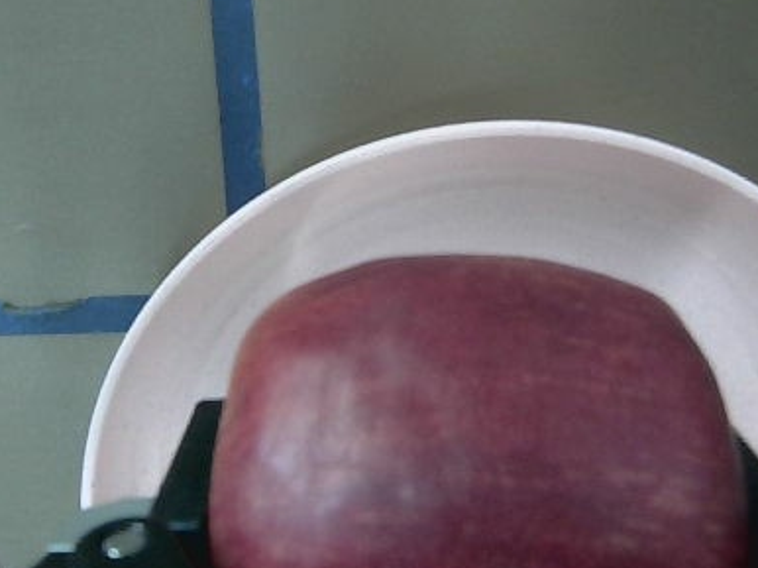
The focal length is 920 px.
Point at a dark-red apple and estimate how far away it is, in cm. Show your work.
Position in the image: (478, 484)
Edge pixels: (215, 473), (741, 473)
Apparent span = 741 − 215 = 526 px
True span ≈ 6.8 cm
Depth = focal length × true span ÷ apparent span = 920 × 6.8 ÷ 526 = 11.9 cm
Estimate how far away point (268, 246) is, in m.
0.207
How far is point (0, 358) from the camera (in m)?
0.235
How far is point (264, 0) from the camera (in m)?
0.211
